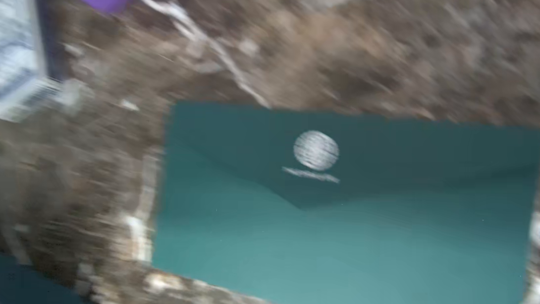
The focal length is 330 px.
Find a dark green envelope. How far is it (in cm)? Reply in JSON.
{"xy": [395, 249], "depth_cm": 18.2}
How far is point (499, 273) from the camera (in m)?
0.17
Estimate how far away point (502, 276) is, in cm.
16.4
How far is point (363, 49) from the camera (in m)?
0.19
